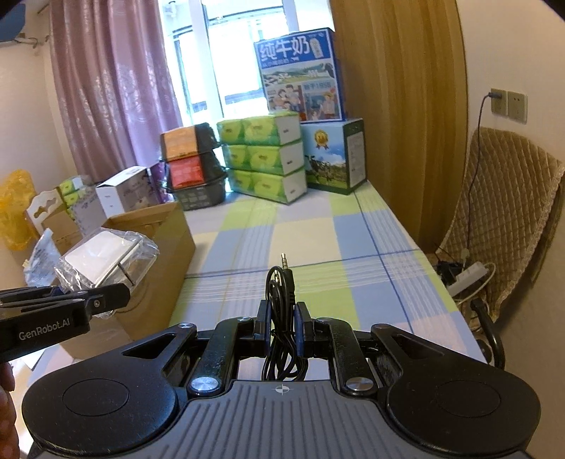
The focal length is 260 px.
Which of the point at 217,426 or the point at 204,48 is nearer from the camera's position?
the point at 217,426

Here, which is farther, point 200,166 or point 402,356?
point 200,166

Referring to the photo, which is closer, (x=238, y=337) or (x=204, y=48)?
(x=238, y=337)

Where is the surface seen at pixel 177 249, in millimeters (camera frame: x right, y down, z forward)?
(-212, 10, 508)

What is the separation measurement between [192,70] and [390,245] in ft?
5.807

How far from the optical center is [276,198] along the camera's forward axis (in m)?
0.746

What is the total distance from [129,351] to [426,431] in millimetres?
81

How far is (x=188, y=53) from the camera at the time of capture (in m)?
1.410

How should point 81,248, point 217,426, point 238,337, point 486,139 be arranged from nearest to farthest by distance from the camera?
point 217,426 → point 238,337 → point 81,248 → point 486,139

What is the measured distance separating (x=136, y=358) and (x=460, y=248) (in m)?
1.066

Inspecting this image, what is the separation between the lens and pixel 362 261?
48.7cm

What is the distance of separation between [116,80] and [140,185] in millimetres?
1283

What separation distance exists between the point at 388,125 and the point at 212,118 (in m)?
1.326

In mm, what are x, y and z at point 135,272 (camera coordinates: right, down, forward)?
(-117, 22, 188)

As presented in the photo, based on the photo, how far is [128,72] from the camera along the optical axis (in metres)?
1.255

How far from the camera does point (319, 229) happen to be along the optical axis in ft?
1.997

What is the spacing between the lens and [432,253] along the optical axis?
0.948 meters

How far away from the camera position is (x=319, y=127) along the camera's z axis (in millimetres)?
667

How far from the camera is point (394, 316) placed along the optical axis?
0.366 meters

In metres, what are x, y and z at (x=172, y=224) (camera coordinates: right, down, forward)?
(-0.220, -0.041, 0.502)

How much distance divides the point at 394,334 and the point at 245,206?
0.728m

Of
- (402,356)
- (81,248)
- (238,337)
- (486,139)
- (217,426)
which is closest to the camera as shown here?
(217,426)

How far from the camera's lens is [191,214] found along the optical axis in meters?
0.800
